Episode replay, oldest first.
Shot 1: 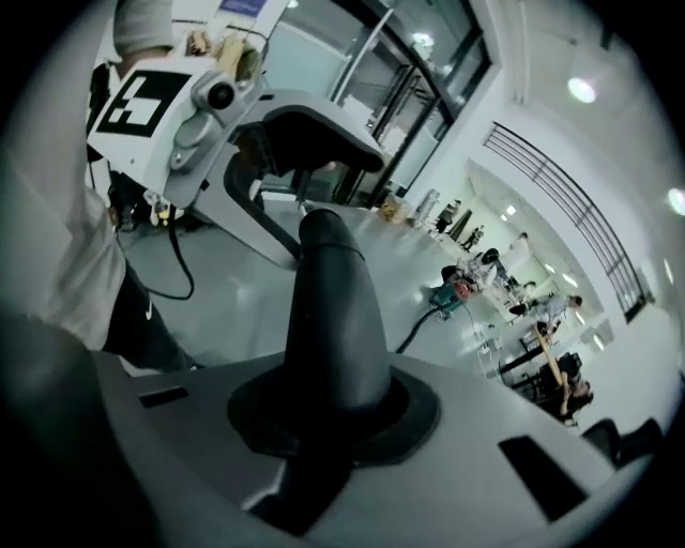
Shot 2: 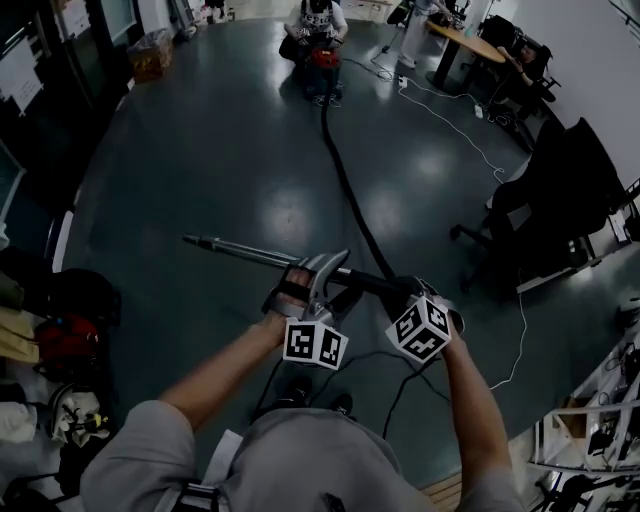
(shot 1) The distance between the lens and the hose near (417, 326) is 147 cm.
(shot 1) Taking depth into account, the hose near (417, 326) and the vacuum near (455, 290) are 73 cm apart.
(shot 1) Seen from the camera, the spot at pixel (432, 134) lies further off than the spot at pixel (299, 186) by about 47 cm.
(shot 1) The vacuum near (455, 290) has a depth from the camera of 170 cm.
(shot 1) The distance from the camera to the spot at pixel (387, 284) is 181 cm.
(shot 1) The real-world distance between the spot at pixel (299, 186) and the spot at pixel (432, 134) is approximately 315 cm.
